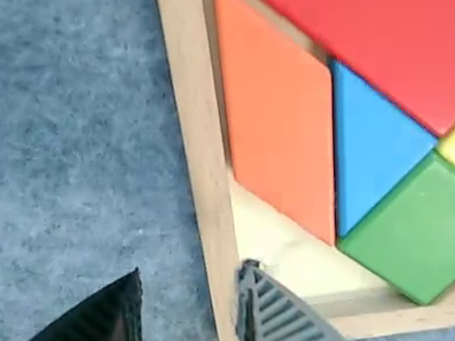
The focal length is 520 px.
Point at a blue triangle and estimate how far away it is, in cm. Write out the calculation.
Location: (382, 142)
Edges: (336, 148), (435, 145)
Apparent size = √((435 - 336)² + (148 - 145)²) = 99 px
Real size ≈ 2.4 cm
Distance = focal length × real size / apparent size = 520 × 2.4 / 99 = 12.6 cm
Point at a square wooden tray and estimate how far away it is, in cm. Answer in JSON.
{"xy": [238, 227], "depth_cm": 14.8}
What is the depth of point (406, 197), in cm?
13.5
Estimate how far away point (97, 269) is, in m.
0.158
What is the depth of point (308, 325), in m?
0.104
